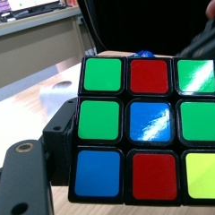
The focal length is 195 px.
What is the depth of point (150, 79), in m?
0.084
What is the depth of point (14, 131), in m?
0.342
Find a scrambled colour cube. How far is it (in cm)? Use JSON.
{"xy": [150, 130], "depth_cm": 7.5}
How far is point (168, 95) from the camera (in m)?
0.081
